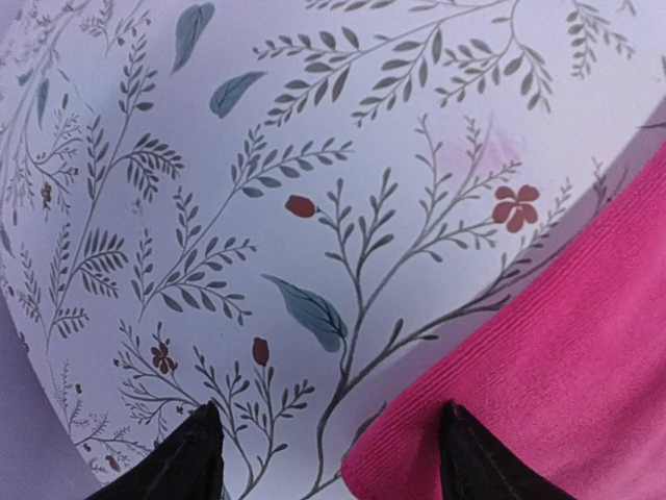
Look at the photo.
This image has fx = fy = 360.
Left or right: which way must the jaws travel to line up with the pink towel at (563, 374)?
Right

